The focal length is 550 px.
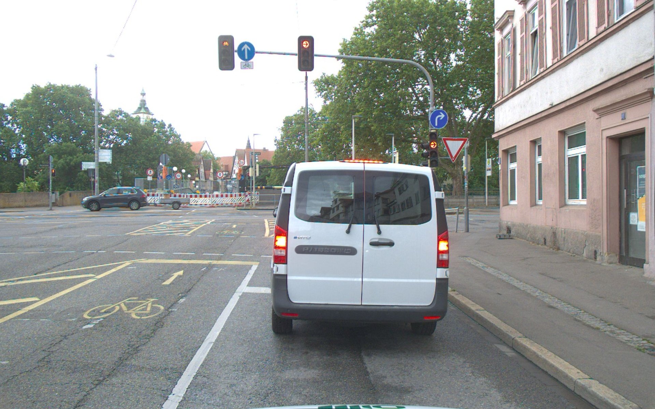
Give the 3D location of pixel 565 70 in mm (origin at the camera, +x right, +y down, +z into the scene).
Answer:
(5774, -3093, 13701)

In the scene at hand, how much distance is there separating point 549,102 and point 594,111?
271cm

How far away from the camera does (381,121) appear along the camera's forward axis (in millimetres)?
42464

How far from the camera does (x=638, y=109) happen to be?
406 inches

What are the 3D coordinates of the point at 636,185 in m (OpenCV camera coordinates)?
(6.30, -0.31, 11.44)

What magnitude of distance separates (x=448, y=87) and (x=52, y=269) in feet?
118

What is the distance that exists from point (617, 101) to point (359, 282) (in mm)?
7989

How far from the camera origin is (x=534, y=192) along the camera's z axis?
53.2ft

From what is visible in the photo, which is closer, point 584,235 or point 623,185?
point 623,185

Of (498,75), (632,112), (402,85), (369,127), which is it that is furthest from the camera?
(369,127)

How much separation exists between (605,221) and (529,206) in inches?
192

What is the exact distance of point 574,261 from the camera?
12.0 metres

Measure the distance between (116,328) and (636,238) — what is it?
10.3 meters

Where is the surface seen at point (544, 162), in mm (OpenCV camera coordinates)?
(5837, -1015, 15159)

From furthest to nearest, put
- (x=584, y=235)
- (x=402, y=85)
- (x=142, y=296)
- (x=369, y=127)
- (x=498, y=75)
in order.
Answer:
1. (x=369, y=127)
2. (x=402, y=85)
3. (x=498, y=75)
4. (x=584, y=235)
5. (x=142, y=296)

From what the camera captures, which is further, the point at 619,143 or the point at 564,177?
the point at 564,177

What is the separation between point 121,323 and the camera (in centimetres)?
655

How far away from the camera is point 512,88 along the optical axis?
57.3ft

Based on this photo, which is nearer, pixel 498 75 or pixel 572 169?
pixel 572 169

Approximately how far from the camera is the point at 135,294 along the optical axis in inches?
326

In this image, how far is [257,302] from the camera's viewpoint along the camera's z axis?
7.93 m

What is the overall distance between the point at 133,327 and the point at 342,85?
39.4 meters

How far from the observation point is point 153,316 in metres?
6.91
